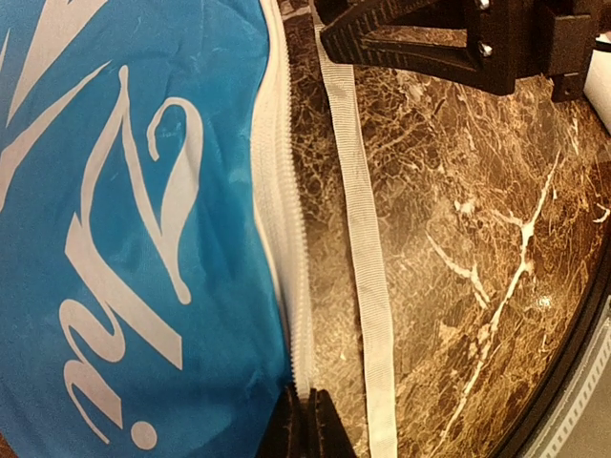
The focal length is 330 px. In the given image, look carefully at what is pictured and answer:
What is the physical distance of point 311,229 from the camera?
0.163 m

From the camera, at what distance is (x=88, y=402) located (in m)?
0.102

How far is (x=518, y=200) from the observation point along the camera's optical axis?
203 mm

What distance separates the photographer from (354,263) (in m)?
0.167

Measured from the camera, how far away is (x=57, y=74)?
0.109m

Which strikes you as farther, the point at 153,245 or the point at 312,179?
the point at 312,179

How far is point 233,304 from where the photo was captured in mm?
111

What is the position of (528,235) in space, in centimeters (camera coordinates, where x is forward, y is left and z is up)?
(20.3, -17.3, -0.4)

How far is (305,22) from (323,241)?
5.17 inches

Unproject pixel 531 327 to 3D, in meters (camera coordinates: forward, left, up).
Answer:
(0.201, -0.181, -0.075)

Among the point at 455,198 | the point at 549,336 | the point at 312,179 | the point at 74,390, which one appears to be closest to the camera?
the point at 74,390

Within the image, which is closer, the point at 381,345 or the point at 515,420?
the point at 381,345

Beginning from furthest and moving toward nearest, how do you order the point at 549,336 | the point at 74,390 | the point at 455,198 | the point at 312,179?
the point at 549,336, the point at 455,198, the point at 312,179, the point at 74,390

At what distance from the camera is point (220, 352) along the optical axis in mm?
112

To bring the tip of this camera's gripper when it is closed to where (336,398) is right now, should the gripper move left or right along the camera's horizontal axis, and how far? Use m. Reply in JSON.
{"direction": "right", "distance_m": 0.019}

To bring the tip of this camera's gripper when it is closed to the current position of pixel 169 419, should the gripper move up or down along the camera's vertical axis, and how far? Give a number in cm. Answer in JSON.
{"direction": "down", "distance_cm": 2.0}

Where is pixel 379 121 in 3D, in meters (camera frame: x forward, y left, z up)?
(0.177, -0.047, 0.062)

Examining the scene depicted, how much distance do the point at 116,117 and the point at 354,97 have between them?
12.5 cm

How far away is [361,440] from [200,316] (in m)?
0.127

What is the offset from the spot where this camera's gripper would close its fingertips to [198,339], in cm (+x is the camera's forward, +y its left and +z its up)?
(2.1, 3.9, 1.4)

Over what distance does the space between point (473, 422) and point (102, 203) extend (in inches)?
10.24

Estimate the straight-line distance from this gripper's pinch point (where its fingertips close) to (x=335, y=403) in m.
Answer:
0.081

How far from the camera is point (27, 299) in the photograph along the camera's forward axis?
3.89 inches

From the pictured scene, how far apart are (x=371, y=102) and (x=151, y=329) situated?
0.162 m

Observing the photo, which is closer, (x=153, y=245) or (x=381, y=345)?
(x=153, y=245)

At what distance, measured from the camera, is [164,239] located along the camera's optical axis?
116mm

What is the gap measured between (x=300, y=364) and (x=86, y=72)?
146 millimetres
